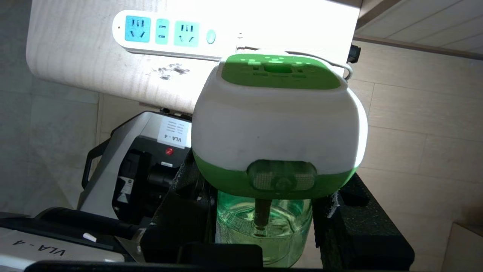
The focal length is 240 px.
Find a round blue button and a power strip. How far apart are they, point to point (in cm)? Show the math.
Round blue button: pixel (210, 35), depth ≈ 34.6 cm
Power strip: pixel (170, 35), depth ≈ 34.1 cm
Offset across the image ≈ 5.5 cm
Depth offset = 34.6 - 34.1 = 0.5 cm
Distance = √(offset across the image² + depth offset²) = √(5.5² + 0.5²) = 5.5 cm
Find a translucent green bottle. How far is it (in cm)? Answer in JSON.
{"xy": [279, 234], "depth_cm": 9.1}
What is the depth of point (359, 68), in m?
1.089
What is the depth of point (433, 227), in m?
1.247
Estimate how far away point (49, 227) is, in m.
0.362
